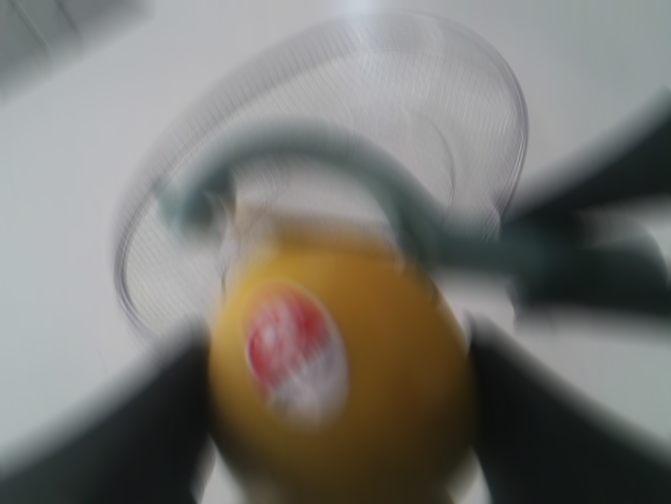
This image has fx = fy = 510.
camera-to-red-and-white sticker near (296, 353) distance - 0.092 m.
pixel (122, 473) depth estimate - 0.075 m.
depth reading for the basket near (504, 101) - 0.374 m.
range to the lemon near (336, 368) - 0.091 m.
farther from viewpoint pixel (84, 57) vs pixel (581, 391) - Pixel (84, 57).
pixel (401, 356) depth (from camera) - 0.094 m.
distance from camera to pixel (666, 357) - 0.304 m.
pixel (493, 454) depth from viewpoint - 0.099 m.
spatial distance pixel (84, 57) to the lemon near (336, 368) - 0.591 m.
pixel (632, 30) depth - 0.468 m.
